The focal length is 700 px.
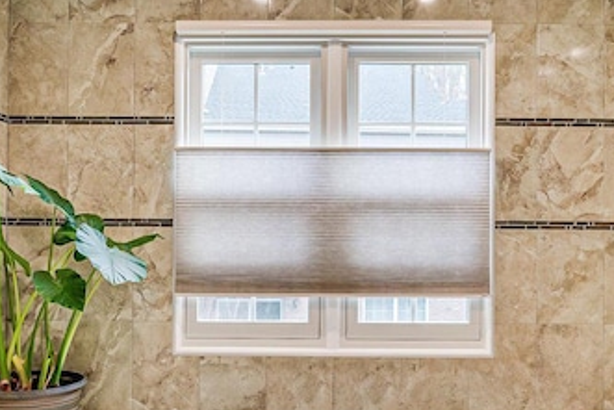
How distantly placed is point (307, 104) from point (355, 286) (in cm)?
75

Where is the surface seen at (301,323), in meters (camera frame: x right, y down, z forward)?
(-0.02, 0.47, 2.77)

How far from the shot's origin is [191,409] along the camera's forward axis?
2.67 meters

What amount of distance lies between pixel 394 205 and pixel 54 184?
4.25ft

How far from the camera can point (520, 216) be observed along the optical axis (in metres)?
2.63

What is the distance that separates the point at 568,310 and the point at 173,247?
1.51 meters

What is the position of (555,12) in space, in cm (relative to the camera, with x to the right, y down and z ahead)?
(94, -73, 265)

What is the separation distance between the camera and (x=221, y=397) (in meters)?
2.66

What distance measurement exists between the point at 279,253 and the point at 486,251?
2.57 ft

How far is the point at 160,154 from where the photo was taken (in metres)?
2.71

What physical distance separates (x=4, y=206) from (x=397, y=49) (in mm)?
1629

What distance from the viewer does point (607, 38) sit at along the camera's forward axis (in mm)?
2635

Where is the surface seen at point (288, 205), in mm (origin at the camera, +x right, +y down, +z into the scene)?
(-68, 2, 2651)

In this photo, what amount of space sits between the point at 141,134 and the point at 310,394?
1.18 meters

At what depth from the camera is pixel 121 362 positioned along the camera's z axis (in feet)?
8.82

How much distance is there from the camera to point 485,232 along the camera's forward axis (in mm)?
2616

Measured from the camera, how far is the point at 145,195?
271cm

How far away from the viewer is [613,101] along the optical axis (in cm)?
263
